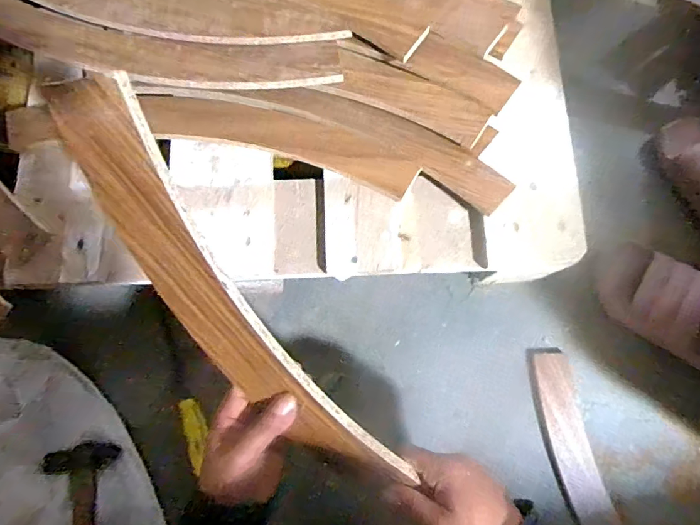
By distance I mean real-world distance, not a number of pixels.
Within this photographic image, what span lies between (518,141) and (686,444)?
0.440 metres

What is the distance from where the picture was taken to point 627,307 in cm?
56.7

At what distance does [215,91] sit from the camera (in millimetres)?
503

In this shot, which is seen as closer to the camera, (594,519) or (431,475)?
(431,475)

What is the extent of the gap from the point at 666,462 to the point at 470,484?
1.171ft

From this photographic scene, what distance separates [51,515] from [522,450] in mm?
557

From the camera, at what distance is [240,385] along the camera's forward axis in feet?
1.158

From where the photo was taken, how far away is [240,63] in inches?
19.50

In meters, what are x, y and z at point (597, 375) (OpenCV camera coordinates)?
(0.323, 0.148, 0.572)

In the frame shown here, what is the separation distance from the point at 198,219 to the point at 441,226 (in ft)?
0.859

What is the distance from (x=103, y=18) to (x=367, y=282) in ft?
1.356

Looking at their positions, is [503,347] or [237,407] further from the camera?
[503,347]

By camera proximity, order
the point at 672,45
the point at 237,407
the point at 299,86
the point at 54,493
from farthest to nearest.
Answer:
1. the point at 672,45
2. the point at 54,493
3. the point at 299,86
4. the point at 237,407

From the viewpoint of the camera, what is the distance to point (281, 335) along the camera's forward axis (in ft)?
1.970

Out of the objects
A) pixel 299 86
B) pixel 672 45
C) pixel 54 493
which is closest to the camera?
pixel 299 86

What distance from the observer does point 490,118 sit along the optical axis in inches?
19.70

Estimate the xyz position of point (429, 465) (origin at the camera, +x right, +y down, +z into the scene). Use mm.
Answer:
(67, 171, 381)

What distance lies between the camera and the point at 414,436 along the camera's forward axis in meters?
0.572

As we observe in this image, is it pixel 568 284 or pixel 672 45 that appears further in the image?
pixel 672 45

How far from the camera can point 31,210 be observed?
501mm

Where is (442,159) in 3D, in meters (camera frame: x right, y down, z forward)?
(0.101, -0.112, 0.493)

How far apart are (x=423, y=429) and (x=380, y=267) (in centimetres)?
23.2

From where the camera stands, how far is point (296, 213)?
518mm
